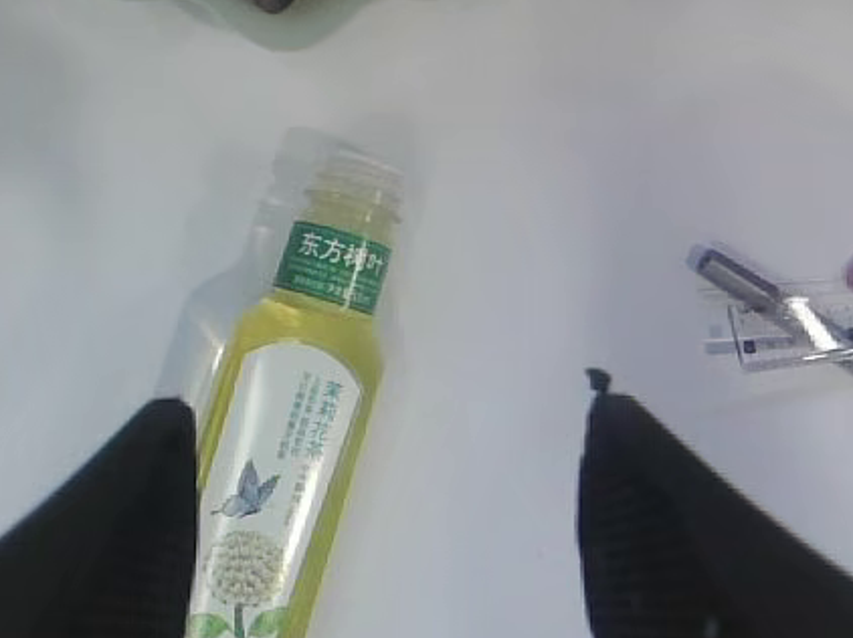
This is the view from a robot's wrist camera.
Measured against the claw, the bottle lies left.
